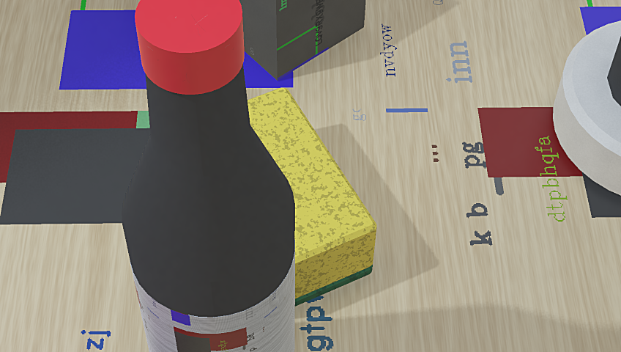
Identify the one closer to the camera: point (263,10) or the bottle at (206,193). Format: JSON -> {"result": "bottle at (206,193)"}
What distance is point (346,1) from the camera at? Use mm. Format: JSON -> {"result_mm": 601}
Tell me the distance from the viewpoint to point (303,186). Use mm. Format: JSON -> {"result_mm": 512}
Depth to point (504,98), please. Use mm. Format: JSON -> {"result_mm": 600}
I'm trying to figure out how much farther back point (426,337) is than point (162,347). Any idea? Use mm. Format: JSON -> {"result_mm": 94}
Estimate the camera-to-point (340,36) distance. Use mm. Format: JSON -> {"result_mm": 620}
